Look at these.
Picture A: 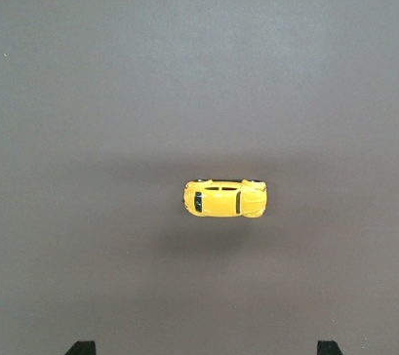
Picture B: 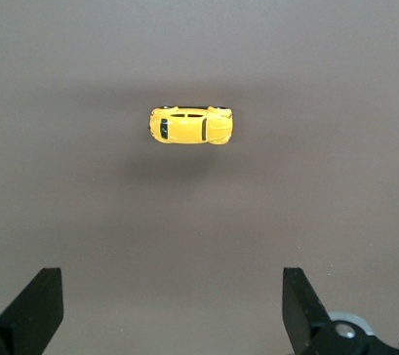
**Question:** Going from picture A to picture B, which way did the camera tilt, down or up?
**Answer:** down

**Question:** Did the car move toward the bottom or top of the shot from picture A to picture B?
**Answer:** top

